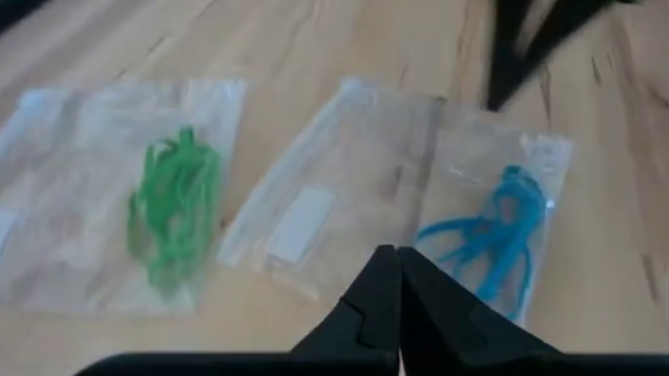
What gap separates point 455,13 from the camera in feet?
1.18

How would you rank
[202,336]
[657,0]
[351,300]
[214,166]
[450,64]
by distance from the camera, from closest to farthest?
[351,300]
[202,336]
[214,166]
[450,64]
[657,0]

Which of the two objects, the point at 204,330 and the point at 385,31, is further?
the point at 385,31

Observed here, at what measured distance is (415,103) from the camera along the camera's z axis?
0.946 feet

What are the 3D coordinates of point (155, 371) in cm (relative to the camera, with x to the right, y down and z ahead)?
(-1.5, 1.5, 3.5)

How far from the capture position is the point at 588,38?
333 millimetres

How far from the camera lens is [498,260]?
0.21 meters

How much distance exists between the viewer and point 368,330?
0.06 metres

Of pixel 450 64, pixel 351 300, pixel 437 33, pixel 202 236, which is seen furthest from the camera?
pixel 437 33

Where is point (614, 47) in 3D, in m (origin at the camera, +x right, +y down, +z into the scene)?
(0.224, -0.112, 0.324)

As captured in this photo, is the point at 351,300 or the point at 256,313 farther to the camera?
the point at 256,313

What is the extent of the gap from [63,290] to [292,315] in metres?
0.11

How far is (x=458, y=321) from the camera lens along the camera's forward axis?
6.5cm

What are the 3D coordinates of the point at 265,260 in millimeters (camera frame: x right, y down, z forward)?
(-35, 37, 216)

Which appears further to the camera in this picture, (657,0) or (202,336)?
(657,0)

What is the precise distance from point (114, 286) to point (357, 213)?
12.7 cm

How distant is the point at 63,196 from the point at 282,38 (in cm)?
19.3

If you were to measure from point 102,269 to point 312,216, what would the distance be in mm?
108

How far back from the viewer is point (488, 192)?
0.24 metres

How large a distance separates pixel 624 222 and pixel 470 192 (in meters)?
0.09

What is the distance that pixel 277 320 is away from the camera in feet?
0.64

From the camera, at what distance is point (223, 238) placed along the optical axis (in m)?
0.23

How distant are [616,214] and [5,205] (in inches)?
13.42
